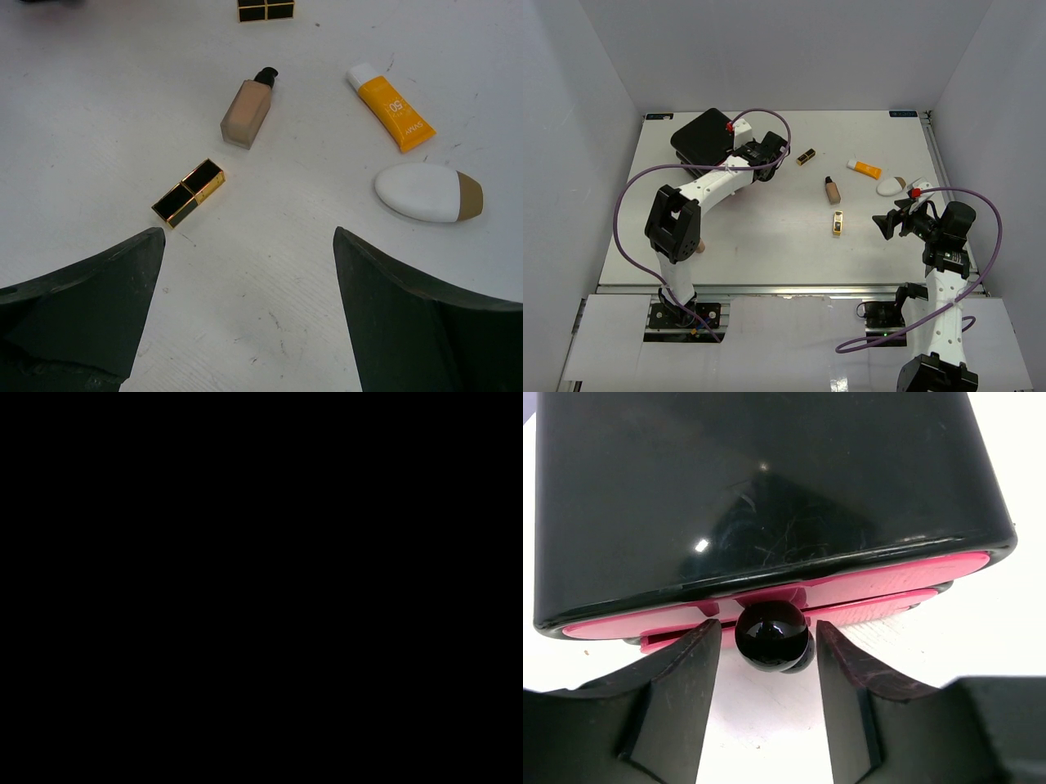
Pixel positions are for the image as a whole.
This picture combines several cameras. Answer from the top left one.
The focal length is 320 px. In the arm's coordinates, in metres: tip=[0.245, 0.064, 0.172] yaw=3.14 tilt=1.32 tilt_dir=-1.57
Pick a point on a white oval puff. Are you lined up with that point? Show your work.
White oval puff: pixel (425, 193)
Where the gripper would land, going straight down: (253, 291)
Error right in the picture ≈ 0.163 m
Error up in the picture ≈ 0.088 m
Picture right, in the arm's axes = (cos(yaw), sin(yaw)) = (cos(3.14), sin(3.14)) = (-1.000, 0.002)
Picture up, in the arm's axes = (-sin(yaw), cos(yaw)) = (-0.002, -1.000)
Move = error right × picture right + error up × picture up = 0.163 × (-1.000, 0.002) + 0.088 × (-0.002, -1.000) = (-0.163, -0.088) m
Goal = tip + move = (0.245, 0.064) + (-0.163, -0.088) = (0.082, -0.024) m
Distance to move = √((-0.163)² + (-0.088)²) = 0.185 m
Lined up (within 0.02 m)? 0.185 ≥ 0.02, so no
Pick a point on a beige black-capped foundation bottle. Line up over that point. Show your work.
Beige black-capped foundation bottle: pixel (248, 111)
Where the gripper would land, going straight down: (253, 291)
Error right in the picture ≈ -0.008 m
Error up in the picture ≈ 0.177 m
Picture right, in the arm's axes = (cos(yaw), sin(yaw)) = (cos(3.14), sin(3.14)) = (-1.000, 0.002)
Picture up, in the arm's axes = (-sin(yaw), cos(yaw)) = (-0.002, -1.000)
Move = error right × picture right + error up × picture up = -0.008 × (-1.000, 0.002) + 0.177 × (-0.002, -1.000) = (0.008, -0.177) m
Goal = tip + move = (0.245, 0.064) + (0.008, -0.177) = (0.253, -0.113) m
Distance to move = √(0.008² + (-0.177)²) = 0.177 m
Lined up already (within 0.02 m)? 0.177 ≥ 0.02, so no
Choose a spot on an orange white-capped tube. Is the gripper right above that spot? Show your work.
Orange white-capped tube: pixel (391, 108)
Where the gripper would land, going straight down: (253, 291)
Error right in the picture ≈ 0.148 m
Error up in the picture ≈ 0.192 m
Picture right, in the arm's axes = (cos(yaw), sin(yaw)) = (cos(3.14), sin(3.14)) = (-1.000, 0.002)
Picture up, in the arm's axes = (-sin(yaw), cos(yaw)) = (-0.002, -1.000)
Move = error right × picture right + error up × picture up = 0.148 × (-1.000, 0.002) + 0.192 × (-0.002, -1.000) = (-0.148, -0.192) m
Goal = tip + move = (0.245, 0.064) + (-0.148, -0.192) = (0.097, -0.128) m
Distance to move = √((-0.148)² + (-0.192)²) = 0.242 m
Lined up (within 0.02 m)? 0.242 ≥ 0.02, so no
